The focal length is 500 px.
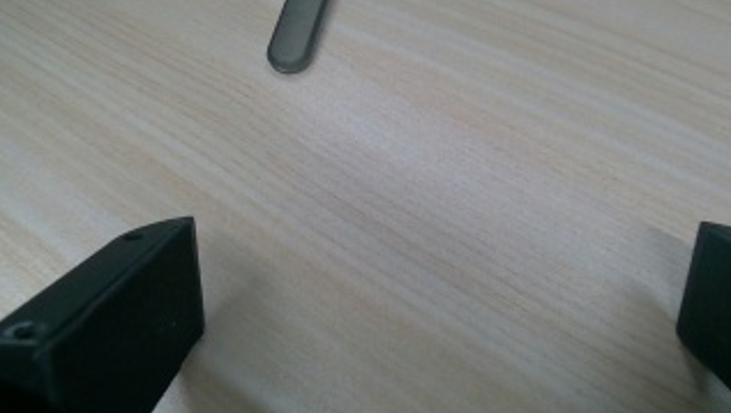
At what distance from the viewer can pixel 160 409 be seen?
9.6cm

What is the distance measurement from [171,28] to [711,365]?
143mm

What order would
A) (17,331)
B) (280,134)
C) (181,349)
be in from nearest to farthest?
(17,331)
(181,349)
(280,134)

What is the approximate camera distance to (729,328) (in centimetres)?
7.2

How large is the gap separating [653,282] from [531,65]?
0.198ft

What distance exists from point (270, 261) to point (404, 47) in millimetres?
66

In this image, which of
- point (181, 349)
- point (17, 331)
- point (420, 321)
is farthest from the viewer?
point (420, 321)

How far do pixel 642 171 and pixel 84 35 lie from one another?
14.7 centimetres

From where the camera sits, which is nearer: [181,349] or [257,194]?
[181,349]

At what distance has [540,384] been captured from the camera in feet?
0.31

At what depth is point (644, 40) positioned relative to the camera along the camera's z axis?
0.13m

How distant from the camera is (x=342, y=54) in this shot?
131 mm

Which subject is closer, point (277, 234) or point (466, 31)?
point (277, 234)

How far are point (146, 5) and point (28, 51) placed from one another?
32 mm

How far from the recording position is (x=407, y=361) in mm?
97

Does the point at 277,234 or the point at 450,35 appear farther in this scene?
the point at 450,35

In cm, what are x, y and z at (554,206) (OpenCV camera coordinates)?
(4.2, 0.0, 11.0)

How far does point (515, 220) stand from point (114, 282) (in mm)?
79

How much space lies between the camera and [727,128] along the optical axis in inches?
4.59

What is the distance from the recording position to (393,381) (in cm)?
9.6

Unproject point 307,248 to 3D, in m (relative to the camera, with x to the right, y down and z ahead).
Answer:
(-0.012, 0.009, 0.108)

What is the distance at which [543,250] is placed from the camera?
10.6 centimetres

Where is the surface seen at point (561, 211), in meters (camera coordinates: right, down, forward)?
(0.044, 0.001, 0.109)
